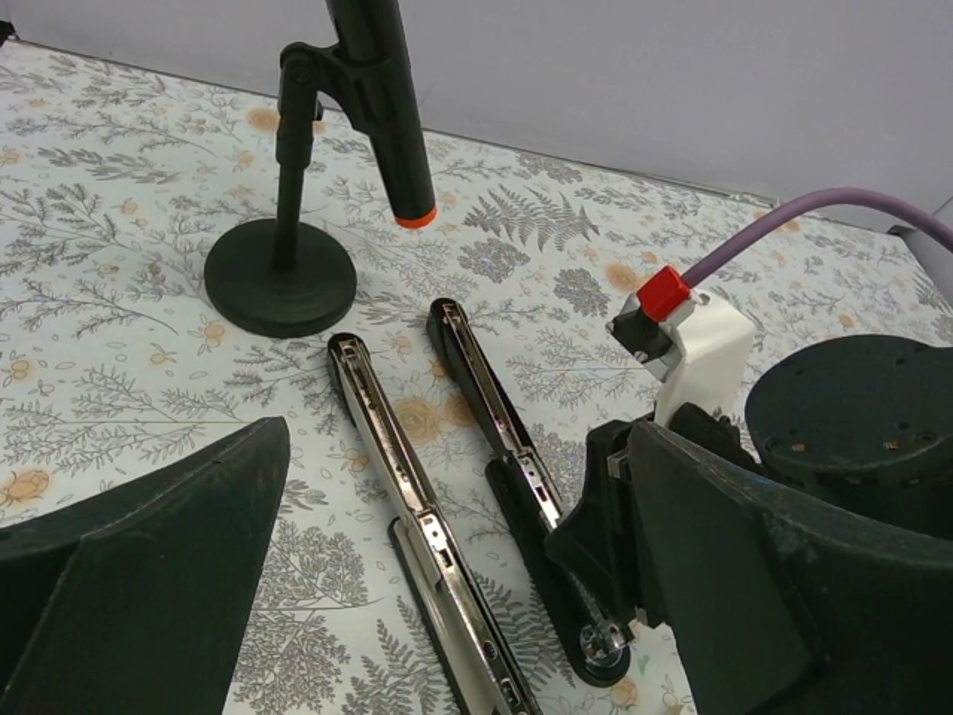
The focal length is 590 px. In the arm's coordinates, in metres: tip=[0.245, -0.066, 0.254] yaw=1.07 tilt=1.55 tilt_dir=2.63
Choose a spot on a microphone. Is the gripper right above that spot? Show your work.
Microphone: at (368, 26)
Where the gripper would land: (333, 643)
Error right in the picture: about -0.047 m (measured in the arm's xy plane; from this camera angle, the point appears right of the landing spot)
Error up in the picture: about 0.246 m
Picture right, in the arm's axes = (cos(yaw), sin(yaw)) = (cos(1.07), sin(1.07)) = (0.480, 0.877)
Picture up, in the arm's axes = (-sin(yaw), cos(yaw)) = (-0.877, 0.480)
Move = error right * picture right + error up * picture up = -0.047 * (0.480, 0.877) + 0.246 * (-0.877, 0.480) = (-0.238, 0.077) m
Goal = tip + move = (0.245, -0.066) + (-0.238, 0.077) = (0.007, 0.011) m
Distance to move = sqrt((-0.238)^2 + 0.077^2) = 0.250 m
Lined up (within 0.02 m)? 0.250 >= 0.02, so no
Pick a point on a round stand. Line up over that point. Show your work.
Round stand: at (300, 301)
Where the gripper would land: (333, 643)
Error right in the picture: about -0.060 m
Error up in the picture: about 0.228 m
Picture right, in the arm's axes = (cos(yaw), sin(yaw)) = (cos(1.07), sin(1.07)) = (0.480, 0.877)
Picture up, in the arm's axes = (-sin(yaw), cos(yaw)) = (-0.877, 0.480)
Move = error right * picture right + error up * picture up = -0.060 * (0.480, 0.877) + 0.228 * (-0.877, 0.480) = (-0.229, 0.057) m
Goal = tip + move = (0.245, -0.066) + (-0.229, 0.057) = (0.016, -0.009) m
Distance to move = sqrt((-0.229)^2 + 0.057^2) = 0.236 m
Lined up before the move (within 0.02 m)? 0.236 >= 0.02, so no
